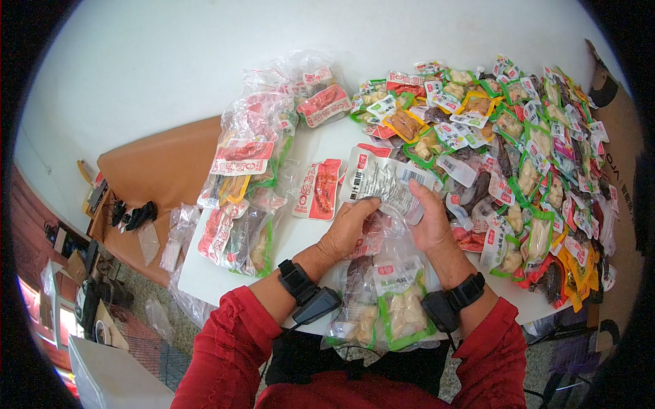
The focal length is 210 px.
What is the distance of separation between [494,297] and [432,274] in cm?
11.6

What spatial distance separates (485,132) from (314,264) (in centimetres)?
42.2

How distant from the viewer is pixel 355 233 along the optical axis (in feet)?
0.876

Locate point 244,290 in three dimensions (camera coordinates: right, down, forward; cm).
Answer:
(-12.3, 12.4, 26.4)

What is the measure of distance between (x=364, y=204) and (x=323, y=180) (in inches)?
6.07

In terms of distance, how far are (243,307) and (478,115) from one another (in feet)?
1.801

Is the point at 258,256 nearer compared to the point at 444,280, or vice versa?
the point at 444,280

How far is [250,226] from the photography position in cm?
33.4

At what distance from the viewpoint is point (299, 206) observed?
0.390 meters

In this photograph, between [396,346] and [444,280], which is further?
[444,280]

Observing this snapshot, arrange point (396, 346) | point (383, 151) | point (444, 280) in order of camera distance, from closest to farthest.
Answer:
point (396, 346)
point (444, 280)
point (383, 151)

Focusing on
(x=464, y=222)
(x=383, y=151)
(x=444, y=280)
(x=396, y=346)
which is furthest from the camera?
(x=383, y=151)

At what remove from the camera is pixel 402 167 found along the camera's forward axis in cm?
29.1

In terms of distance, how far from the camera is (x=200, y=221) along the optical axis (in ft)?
1.309

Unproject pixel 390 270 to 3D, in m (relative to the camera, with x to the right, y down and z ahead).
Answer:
(0.090, 0.100, 0.298)

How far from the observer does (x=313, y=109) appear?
0.482m

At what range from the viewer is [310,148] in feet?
1.565

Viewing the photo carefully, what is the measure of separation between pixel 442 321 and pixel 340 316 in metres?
0.152

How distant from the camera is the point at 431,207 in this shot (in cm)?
26.2

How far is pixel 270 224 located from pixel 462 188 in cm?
35.4

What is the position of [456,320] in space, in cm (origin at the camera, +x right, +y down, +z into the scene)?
(18.2, 16.9, 22.9)

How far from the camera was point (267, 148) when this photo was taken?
376 millimetres

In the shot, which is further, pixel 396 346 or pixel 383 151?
pixel 383 151
